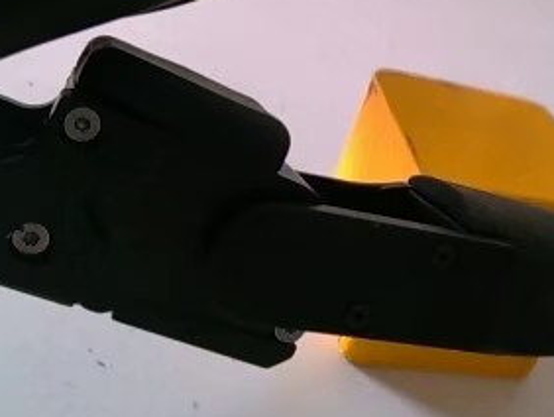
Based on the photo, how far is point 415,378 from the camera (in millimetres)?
187

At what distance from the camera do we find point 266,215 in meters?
0.088

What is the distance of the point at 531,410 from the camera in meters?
0.187

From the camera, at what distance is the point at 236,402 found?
0.553ft

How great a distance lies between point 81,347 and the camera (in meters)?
0.171

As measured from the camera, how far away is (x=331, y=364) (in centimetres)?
18.3

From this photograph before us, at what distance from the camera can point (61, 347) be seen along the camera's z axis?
0.557 ft
